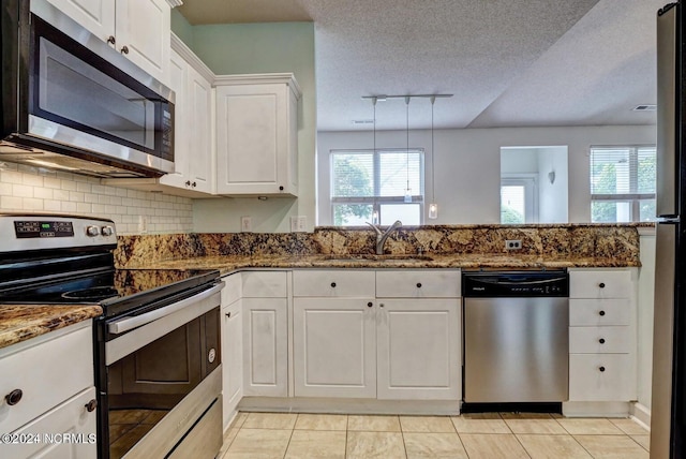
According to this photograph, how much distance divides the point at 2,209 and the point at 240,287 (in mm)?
1078

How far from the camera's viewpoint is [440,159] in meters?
5.89

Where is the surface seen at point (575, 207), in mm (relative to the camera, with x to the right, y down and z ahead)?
(3641, -345, 5789)

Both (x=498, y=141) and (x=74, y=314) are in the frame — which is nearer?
(x=74, y=314)

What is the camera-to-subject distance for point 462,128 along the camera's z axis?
5.80 m

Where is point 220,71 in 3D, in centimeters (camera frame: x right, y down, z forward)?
(-92, -119, 277)

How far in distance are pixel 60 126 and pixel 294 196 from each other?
1649mm

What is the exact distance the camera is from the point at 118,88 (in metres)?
1.35

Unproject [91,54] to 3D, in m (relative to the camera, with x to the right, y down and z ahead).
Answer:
(-0.84, -0.58, 1.23)

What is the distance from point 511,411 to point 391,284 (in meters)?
1.02

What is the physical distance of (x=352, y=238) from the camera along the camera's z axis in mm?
2670

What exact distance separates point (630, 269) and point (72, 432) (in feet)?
8.33

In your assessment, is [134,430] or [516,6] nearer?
[134,430]

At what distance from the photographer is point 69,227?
1.44 m

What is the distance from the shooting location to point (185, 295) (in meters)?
1.37

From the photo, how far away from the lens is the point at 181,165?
204 centimetres

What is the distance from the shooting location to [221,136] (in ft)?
7.95

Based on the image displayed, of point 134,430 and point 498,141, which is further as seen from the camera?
point 498,141

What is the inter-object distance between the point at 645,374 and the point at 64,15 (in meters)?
3.03

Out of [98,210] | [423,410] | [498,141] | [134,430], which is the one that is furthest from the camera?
[498,141]

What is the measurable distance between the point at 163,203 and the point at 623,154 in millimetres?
6598

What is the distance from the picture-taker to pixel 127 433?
105cm

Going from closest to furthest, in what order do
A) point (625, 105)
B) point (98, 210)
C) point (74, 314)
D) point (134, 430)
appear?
point (74, 314), point (134, 430), point (98, 210), point (625, 105)
